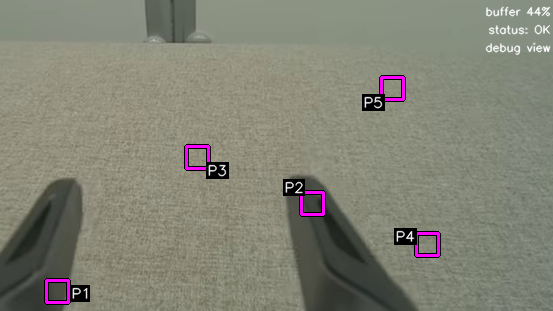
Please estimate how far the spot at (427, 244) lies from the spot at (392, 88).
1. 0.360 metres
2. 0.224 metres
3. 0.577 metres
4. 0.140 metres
4. 0.140 metres
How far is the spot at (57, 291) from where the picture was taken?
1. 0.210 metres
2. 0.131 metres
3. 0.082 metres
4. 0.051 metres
3. 0.082 metres
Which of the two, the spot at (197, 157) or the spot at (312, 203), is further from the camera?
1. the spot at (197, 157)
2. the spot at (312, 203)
1. the spot at (197, 157)
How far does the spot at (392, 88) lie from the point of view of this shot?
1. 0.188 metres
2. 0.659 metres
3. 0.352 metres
3. 0.352 metres
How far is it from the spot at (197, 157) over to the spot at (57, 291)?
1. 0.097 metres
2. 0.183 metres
2. 0.183 metres
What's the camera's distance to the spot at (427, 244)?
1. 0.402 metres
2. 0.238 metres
2. 0.238 metres
